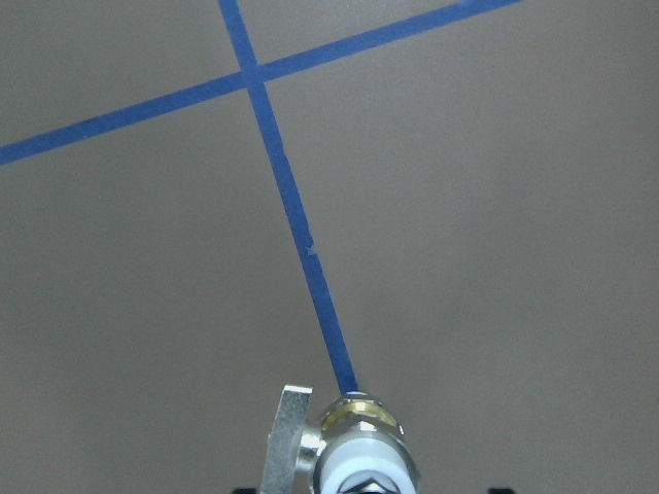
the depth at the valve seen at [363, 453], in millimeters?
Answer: approx. 168 mm
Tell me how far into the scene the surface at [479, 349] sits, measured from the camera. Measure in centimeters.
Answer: approx. 25.3 cm
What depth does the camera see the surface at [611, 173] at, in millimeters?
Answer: approx. 259 mm
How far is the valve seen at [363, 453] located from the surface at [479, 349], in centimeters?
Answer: approx. 11.0 cm
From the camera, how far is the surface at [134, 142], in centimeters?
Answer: approx. 26.1 cm
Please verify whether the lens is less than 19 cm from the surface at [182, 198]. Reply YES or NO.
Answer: NO
